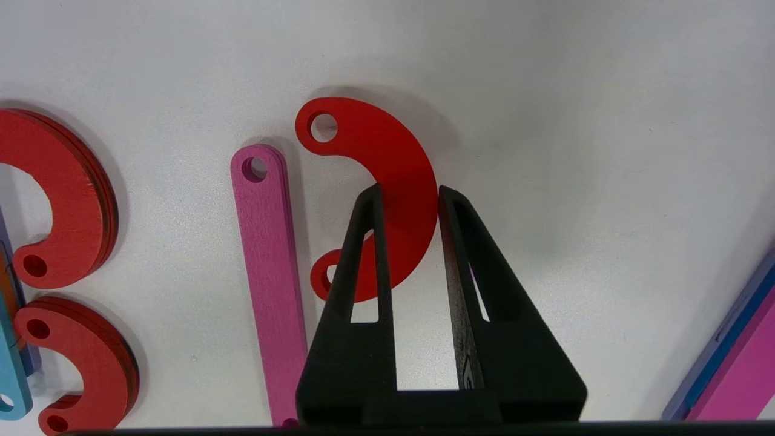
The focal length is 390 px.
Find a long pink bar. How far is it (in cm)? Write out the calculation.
Location: (262, 197)
Edges: (249, 287), (298, 281)
Apparent size = √((298 − 249)² + (287 − 281)²) = 49 px
True size ≈ 1.9 cm
Depth = focal length × true size ÷ apparent size = 390 × 1.9 ÷ 49 = 15.1 cm
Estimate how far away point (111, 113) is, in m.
0.143
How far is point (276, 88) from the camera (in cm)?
13.6
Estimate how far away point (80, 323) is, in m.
0.161
